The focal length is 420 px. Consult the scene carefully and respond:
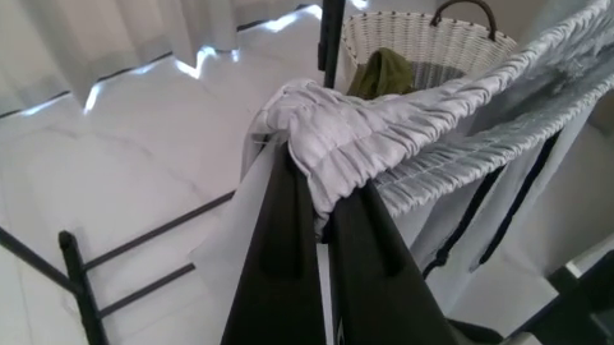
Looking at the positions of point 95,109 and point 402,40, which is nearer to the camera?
point 402,40

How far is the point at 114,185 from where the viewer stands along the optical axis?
4.025 feet

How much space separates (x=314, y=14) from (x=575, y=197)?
1137 millimetres

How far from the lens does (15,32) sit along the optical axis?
1161mm

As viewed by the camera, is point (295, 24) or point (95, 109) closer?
point (95, 109)

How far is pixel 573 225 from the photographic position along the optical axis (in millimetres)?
1218

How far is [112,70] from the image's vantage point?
1446mm

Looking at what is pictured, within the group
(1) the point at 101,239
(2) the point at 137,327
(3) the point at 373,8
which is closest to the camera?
(2) the point at 137,327

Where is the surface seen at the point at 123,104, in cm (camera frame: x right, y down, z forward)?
(-64.4, -24.0, 140.4)

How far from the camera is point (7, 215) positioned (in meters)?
1.16

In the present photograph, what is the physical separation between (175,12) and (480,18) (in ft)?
3.64

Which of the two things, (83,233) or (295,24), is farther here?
(295,24)

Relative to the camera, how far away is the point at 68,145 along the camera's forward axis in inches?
51.20

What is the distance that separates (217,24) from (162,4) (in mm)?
208

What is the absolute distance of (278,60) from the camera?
1556 mm

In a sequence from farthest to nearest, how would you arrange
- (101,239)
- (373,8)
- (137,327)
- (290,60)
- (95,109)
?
(373,8)
(290,60)
(95,109)
(101,239)
(137,327)

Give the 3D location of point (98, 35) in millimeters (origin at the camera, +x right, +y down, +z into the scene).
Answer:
(-694, -459, 1319)

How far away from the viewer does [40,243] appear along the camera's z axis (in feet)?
3.66

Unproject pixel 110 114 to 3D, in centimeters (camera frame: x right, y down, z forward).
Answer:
(-67.7, -20.0, 137.7)

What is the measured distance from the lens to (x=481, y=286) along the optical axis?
111.1cm

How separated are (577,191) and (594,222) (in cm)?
10.4

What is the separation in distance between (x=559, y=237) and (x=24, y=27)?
1658 mm

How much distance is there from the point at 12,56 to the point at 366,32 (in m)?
1.08
